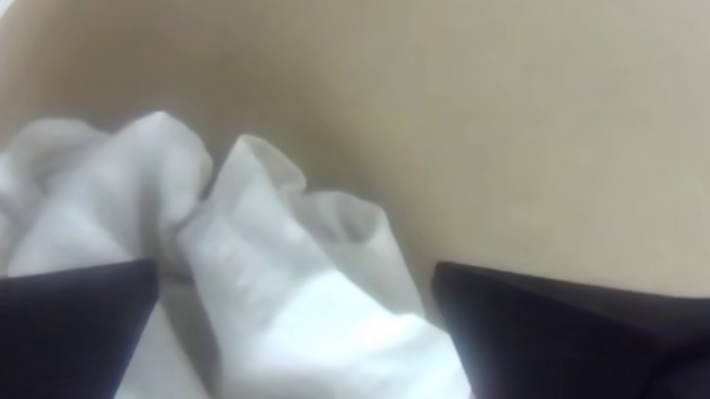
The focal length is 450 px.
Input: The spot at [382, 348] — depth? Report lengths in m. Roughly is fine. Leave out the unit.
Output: 0.13
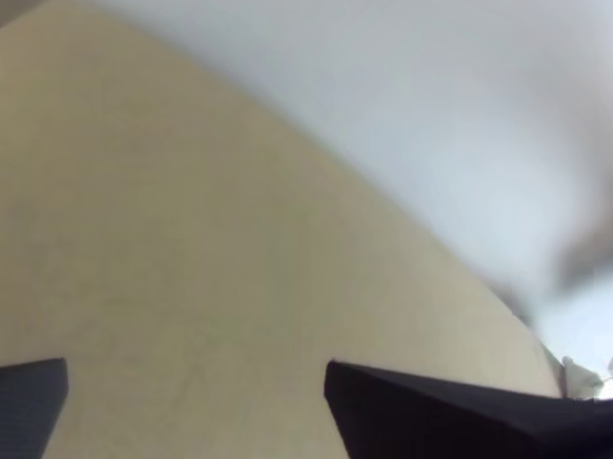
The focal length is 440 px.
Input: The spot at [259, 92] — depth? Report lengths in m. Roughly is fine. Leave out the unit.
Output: 0.64
